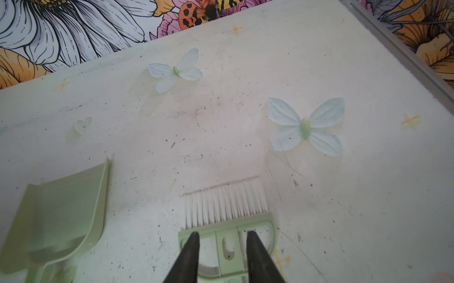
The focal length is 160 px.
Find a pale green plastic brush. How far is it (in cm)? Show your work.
Pixel: (224, 210)
Edge pixels: (179, 247), (274, 222)
Apparent size = sqrt((274 - 179)**2 + (247 - 222)**2) = 98 px
Real size ~ 11.1 cm
Distance = focal length * real size / apparent size = 160 * 11.1 / 98 = 18.1 cm
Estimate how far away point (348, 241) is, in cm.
16.1
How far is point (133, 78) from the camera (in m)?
0.310
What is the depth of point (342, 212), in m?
0.172
